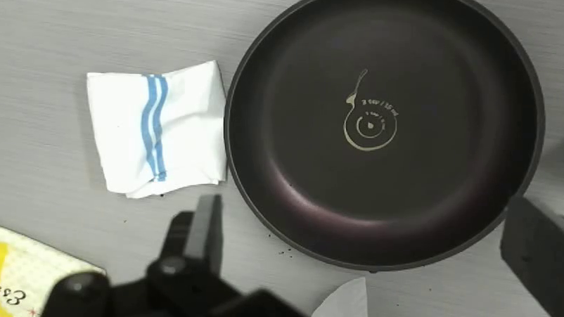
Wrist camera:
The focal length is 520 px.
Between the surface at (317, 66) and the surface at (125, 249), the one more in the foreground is the surface at (317, 66).
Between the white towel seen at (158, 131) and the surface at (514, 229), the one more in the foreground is the surface at (514, 229).
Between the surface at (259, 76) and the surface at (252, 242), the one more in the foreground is the surface at (259, 76).
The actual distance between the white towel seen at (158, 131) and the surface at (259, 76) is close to 13.9 cm.
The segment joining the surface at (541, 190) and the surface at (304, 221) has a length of 26.7 cm.
